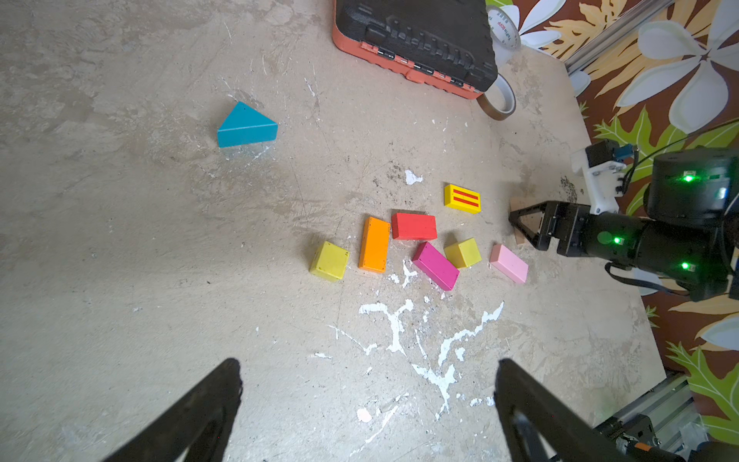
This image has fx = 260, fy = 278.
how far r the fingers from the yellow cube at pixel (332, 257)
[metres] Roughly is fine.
About 0.17 meters
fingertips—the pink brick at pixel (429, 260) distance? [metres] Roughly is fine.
About 0.25 meters
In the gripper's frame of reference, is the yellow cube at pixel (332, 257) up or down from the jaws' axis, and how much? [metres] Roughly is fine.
0.05 meters down
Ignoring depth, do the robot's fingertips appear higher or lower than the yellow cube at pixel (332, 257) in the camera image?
Lower
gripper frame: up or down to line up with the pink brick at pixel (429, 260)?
Down
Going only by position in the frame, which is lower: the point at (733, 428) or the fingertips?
The point at (733, 428)
